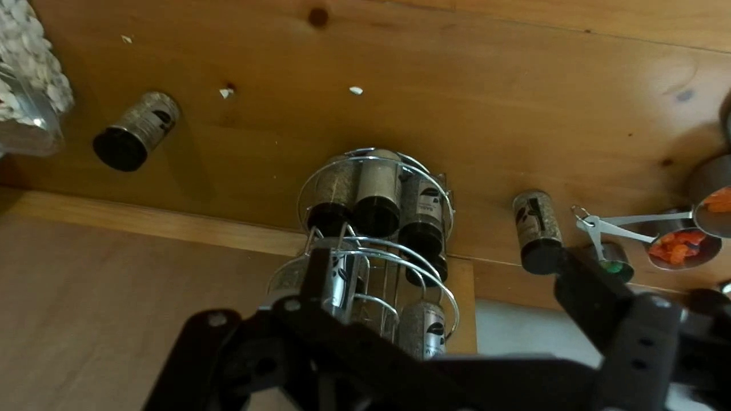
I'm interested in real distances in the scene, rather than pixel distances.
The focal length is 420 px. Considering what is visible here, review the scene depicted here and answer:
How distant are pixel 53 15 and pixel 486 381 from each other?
1.641ft

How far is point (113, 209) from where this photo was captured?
56.0 cm

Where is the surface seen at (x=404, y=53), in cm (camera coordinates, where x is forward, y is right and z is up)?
(38.1, 3.2, 14.1)

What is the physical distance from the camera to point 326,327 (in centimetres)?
10.1

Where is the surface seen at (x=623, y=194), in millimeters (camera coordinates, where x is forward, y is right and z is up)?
(457, 277, 15)

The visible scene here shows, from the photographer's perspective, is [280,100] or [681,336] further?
[280,100]

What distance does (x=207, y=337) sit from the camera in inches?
3.92

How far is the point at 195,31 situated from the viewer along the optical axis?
392mm

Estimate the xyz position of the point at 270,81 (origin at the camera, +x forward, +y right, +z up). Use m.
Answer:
(0.416, -0.098, 0.126)

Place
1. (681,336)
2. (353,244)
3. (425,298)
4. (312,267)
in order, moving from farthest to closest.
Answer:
(425,298)
(353,244)
(312,267)
(681,336)

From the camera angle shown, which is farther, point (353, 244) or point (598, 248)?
point (598, 248)

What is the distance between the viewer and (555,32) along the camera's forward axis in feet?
1.16

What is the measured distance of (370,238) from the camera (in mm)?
367

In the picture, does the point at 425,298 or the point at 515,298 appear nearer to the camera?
the point at 425,298

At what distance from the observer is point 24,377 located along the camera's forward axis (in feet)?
1.34

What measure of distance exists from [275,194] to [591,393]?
18.65 inches

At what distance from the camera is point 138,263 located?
0.51 metres

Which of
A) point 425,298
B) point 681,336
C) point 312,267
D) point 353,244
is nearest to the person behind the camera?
point 681,336

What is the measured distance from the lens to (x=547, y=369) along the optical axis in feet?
0.30

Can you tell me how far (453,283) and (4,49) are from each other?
52.0cm

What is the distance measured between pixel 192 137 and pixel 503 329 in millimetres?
486

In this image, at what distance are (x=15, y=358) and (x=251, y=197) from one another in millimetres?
283

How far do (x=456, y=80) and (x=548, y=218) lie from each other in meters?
0.17
